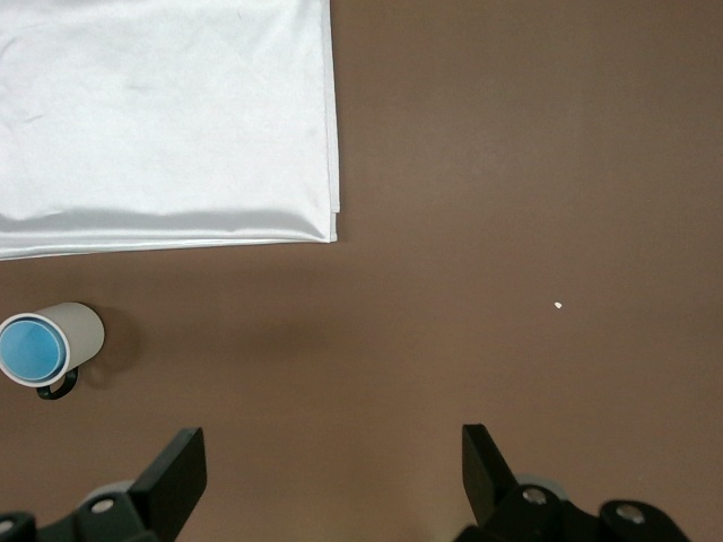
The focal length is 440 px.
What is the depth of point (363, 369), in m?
0.614
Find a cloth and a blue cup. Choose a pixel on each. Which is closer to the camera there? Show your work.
Cloth: pixel (166, 123), depth ≈ 57.3 cm
Blue cup: pixel (34, 352), depth ≈ 51.2 cm
Comparison: 51.2 < 57.3
Closer to the camera: blue cup
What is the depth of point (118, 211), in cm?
58.6
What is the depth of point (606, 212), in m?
0.582
